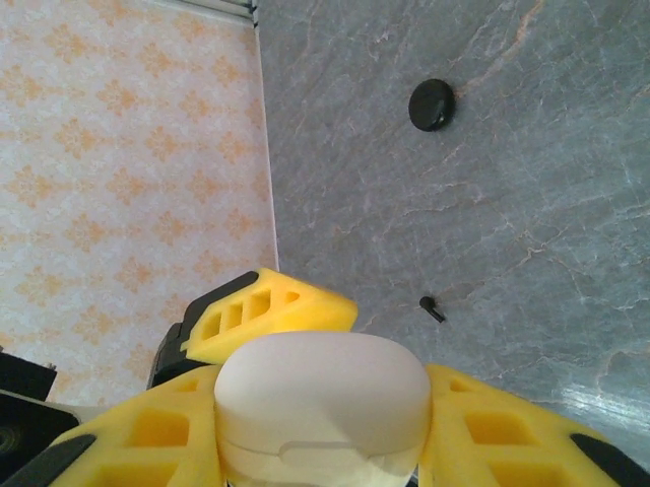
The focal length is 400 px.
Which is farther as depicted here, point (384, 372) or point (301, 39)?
point (301, 39)

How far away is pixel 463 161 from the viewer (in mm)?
378

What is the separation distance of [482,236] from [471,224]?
0.016 metres

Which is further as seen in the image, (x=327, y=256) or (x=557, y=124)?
(x=327, y=256)

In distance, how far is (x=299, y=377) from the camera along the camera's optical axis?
0.236 feet

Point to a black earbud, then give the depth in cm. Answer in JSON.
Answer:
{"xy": [432, 307], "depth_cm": 41.7}

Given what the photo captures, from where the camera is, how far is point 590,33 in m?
0.283

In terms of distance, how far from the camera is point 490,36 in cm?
34.5

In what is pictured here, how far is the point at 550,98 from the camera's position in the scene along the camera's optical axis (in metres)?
0.309

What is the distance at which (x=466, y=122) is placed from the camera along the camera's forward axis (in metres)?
0.371

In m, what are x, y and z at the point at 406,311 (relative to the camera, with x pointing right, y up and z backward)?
(0.089, -0.082, -0.456)

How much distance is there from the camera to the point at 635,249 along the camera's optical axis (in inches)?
10.76

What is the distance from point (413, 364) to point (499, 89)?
33.4 cm

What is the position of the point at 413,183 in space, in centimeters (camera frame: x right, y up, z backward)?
(9.2, 6.2, -43.0)

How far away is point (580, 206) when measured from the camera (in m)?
0.299

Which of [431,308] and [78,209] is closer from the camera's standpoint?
[431,308]

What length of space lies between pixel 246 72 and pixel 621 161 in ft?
2.179

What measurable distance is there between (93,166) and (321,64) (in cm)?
38.3
